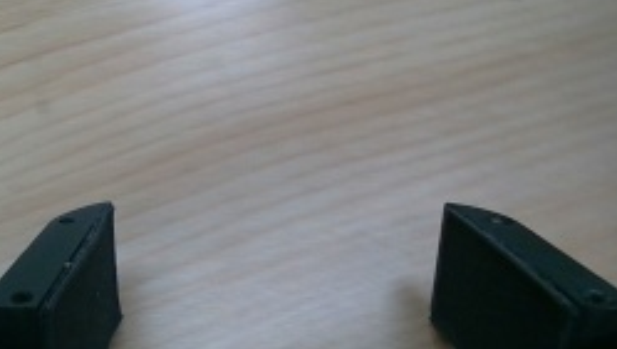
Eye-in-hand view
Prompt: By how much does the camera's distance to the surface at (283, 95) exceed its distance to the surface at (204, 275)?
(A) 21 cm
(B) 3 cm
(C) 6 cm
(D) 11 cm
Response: B

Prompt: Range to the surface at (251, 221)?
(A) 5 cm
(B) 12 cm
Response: B

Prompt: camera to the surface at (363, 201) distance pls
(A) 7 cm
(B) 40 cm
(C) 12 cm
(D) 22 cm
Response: C

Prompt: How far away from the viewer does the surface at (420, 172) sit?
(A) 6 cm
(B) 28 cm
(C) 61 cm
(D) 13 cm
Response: D

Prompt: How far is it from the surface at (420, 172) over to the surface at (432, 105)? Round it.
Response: 2 cm.

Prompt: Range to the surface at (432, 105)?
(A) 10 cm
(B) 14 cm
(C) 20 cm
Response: B

